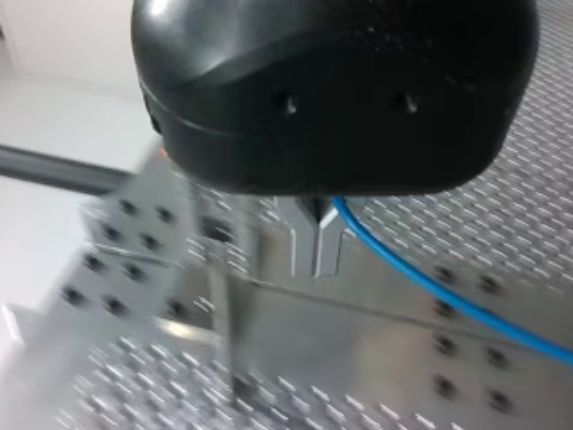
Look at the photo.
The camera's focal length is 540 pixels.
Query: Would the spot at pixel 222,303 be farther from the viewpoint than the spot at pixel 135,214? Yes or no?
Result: no
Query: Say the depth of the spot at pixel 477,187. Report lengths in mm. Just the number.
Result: 472
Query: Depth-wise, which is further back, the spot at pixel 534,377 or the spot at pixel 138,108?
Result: spot at pixel 138,108
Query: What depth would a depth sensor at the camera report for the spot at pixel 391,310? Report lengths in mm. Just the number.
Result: 366
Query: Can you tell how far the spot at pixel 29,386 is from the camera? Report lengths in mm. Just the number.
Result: 311
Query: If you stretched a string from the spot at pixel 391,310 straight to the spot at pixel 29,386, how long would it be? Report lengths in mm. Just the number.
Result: 229
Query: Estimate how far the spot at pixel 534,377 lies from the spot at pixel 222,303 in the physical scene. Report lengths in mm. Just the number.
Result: 199
